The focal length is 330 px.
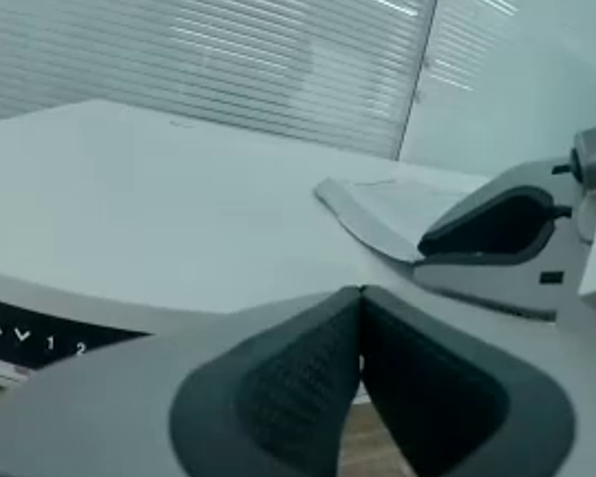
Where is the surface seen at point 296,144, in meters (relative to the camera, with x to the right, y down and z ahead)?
(-0.006, -0.201, 0.712)

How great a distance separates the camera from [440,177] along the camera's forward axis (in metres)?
0.740

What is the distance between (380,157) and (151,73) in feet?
1.828

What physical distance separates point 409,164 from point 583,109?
0.856 metres

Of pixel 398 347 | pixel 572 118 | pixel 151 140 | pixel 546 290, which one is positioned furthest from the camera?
pixel 572 118

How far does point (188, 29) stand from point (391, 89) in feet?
1.648

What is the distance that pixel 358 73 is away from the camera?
71.2 cm

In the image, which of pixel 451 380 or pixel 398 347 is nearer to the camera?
pixel 451 380

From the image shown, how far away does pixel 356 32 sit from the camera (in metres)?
0.663

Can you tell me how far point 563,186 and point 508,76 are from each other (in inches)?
36.54

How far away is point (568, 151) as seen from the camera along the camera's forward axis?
3.251 feet

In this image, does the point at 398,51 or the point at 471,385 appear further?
the point at 398,51

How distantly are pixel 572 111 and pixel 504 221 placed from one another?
3.987ft

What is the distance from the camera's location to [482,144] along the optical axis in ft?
2.884

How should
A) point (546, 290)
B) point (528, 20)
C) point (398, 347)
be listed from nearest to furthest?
point (398, 347) < point (546, 290) < point (528, 20)

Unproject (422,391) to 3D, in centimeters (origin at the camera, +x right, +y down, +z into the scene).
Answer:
(3.2, 4.3, 8.9)

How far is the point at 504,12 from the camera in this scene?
0.699 metres

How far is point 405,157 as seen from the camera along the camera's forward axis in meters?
0.835

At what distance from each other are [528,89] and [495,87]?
0.158m

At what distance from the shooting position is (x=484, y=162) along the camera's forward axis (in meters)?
0.909

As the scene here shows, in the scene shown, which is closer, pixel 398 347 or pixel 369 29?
pixel 398 347

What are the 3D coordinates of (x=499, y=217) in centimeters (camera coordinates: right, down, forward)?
(12.6, -0.7, 19.1)

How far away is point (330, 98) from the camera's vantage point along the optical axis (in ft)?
2.377
